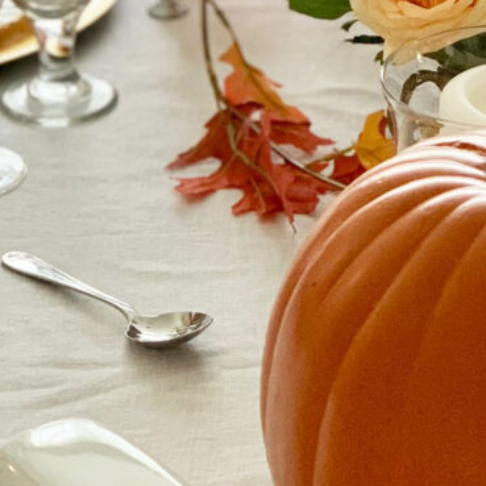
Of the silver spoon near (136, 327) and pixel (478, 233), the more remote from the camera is the silver spoon near (136, 327).
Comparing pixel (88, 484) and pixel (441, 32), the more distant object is pixel (441, 32).
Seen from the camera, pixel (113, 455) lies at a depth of 1132 millimeters.
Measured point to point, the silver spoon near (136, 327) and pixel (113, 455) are 232 millimeters apart.
